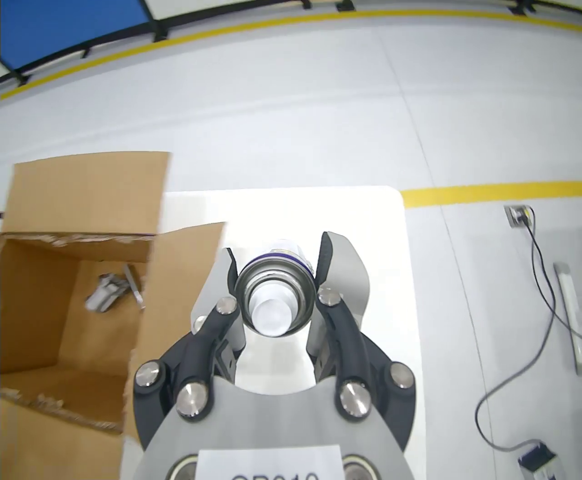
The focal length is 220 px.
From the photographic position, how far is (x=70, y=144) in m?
1.39

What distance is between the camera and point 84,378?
1.208 feet

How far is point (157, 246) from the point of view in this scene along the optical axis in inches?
10.68

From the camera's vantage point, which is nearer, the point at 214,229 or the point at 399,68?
the point at 214,229

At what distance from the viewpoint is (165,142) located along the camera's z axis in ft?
4.34

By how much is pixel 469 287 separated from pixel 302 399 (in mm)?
1170

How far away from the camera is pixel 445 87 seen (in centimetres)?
130.2

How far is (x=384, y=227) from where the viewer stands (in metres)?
0.42

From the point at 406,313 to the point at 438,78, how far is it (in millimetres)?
1724

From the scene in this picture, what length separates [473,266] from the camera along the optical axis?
93.0cm

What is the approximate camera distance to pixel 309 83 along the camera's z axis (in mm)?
1388

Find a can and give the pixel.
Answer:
(275,291)

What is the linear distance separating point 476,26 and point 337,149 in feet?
5.76

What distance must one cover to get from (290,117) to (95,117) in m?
1.37

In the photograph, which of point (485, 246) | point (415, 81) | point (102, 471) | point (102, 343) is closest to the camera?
point (102, 471)

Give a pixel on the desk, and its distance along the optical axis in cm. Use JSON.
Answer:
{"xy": [364, 214], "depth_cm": 43.2}

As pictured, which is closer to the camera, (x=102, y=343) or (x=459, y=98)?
(x=102, y=343)

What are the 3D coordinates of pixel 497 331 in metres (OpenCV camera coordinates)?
(0.880, 0.373, 0.843)

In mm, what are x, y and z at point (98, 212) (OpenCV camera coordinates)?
(-254, -38, 294)
